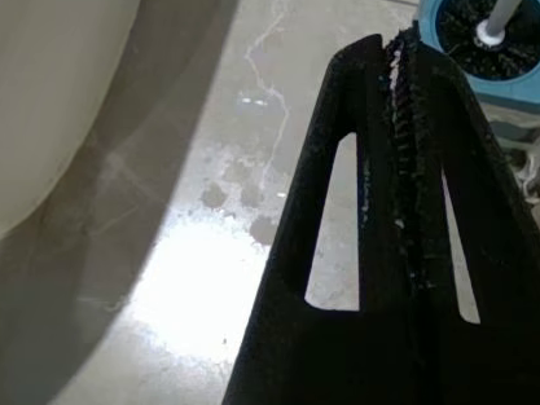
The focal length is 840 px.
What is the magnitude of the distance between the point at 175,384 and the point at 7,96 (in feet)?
0.862

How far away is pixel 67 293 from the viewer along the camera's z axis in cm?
69.5

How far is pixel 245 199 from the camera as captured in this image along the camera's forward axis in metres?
0.708

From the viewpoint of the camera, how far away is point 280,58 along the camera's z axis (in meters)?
0.733

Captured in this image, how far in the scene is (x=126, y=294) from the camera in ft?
2.276

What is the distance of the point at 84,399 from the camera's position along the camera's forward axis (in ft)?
2.225

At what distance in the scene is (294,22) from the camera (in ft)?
2.430

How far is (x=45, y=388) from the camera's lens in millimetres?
681

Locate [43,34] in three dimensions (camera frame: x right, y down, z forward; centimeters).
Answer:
(-15.9, -11.8, 58.2)

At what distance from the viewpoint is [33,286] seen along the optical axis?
0.697 m

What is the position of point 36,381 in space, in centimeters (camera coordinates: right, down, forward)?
(-18.2, 13.7, 68.2)

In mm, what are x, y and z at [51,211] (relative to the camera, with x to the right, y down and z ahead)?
(-182, 6, 709)

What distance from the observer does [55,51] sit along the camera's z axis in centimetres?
60.6

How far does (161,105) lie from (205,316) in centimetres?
18.3
